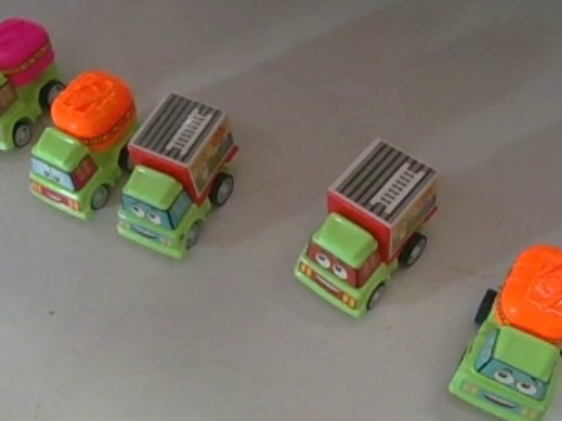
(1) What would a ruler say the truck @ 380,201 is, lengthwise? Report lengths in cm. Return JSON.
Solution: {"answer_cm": 5.7}
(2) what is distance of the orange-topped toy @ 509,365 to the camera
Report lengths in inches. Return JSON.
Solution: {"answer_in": 8.2}
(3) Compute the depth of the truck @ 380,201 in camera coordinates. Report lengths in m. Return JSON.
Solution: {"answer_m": 0.232}
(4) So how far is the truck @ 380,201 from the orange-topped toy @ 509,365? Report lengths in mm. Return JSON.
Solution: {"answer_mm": 66}
